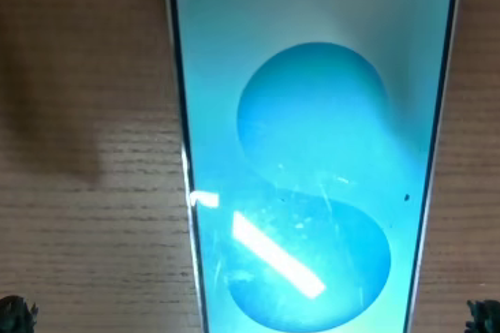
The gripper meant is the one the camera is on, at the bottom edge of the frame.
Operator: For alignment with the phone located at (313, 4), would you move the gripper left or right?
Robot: Right
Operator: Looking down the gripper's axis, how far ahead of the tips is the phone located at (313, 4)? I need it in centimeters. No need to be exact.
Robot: About 4 cm
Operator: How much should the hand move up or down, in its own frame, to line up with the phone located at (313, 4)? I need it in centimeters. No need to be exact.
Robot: Up 6 cm
